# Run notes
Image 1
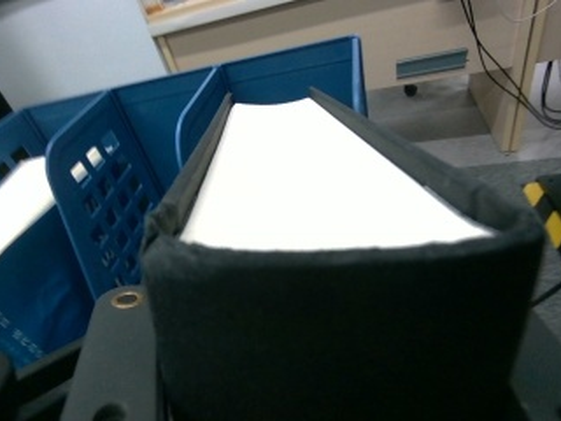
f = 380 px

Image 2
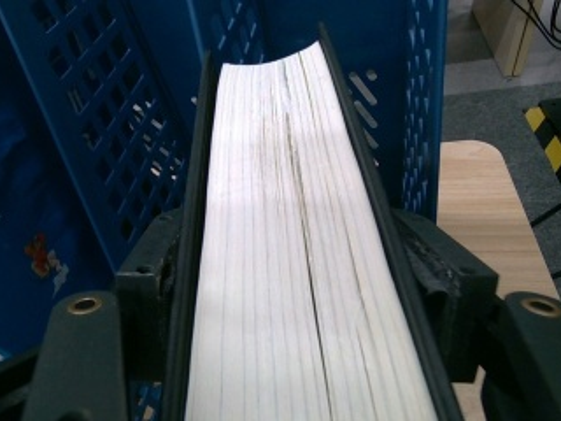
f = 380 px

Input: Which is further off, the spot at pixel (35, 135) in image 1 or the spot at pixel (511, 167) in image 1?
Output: The spot at pixel (511, 167) in image 1
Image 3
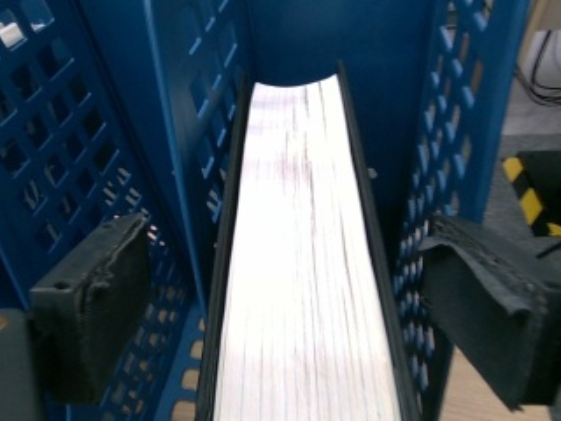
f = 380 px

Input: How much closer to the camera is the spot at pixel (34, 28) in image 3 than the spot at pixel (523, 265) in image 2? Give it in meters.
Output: 0.13 m
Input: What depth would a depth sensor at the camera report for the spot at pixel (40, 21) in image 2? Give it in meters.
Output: 0.17 m
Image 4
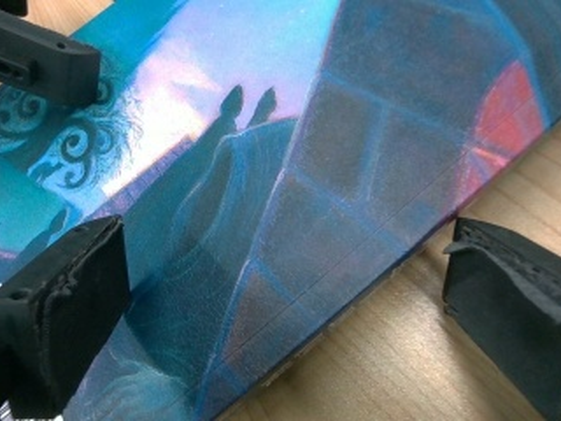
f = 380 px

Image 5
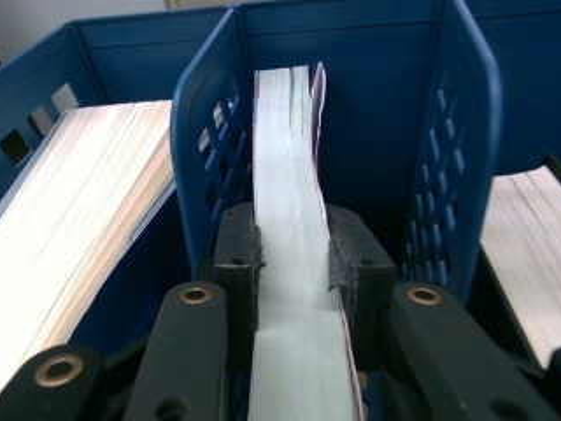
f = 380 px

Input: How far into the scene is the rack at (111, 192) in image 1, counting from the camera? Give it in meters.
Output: 0.25 m
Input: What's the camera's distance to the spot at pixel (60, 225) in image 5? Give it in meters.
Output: 0.11 m
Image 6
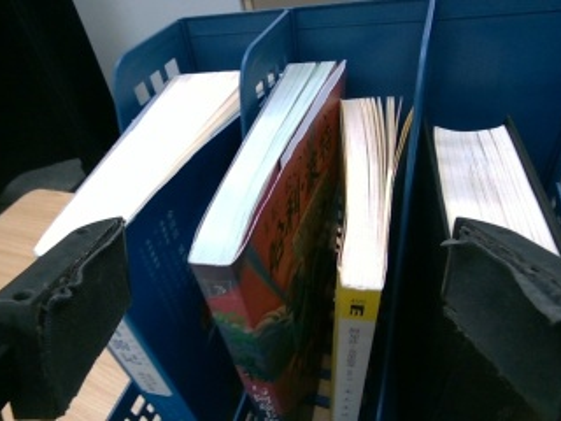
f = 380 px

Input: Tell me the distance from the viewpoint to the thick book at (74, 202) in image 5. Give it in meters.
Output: 0.12 m
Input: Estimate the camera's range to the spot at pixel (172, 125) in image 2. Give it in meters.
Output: 0.28 m
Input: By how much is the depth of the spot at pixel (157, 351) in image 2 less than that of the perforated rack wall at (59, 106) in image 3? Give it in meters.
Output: 0.10 m
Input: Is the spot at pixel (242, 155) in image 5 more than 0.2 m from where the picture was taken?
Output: No
